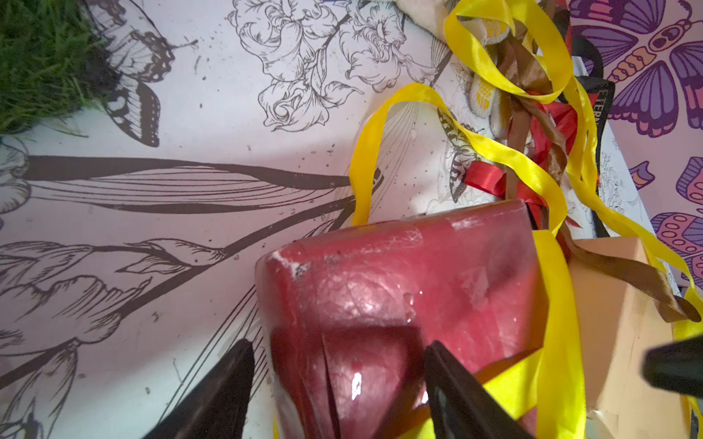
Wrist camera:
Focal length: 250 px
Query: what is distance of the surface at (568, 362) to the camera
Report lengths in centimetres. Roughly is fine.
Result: 12 cm
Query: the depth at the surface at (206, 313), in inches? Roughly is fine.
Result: 5 in
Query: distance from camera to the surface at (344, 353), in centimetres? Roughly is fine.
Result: 8 cm
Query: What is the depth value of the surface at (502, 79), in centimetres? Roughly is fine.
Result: 25 cm
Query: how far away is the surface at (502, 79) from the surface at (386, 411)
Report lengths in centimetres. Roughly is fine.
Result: 29 cm
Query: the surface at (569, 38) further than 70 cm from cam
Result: Nope
